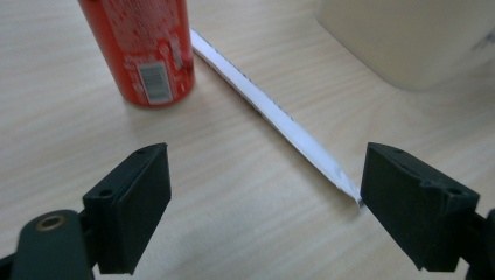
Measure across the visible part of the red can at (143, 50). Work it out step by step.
Real span ≈ 5.2 cm
Edge pixels: (102, 54), (191, 47)
Span in the image = √((191 - 102)² + (54 - 47)²) = 89 px
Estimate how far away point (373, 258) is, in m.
0.14
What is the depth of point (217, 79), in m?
0.21
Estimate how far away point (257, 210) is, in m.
0.15
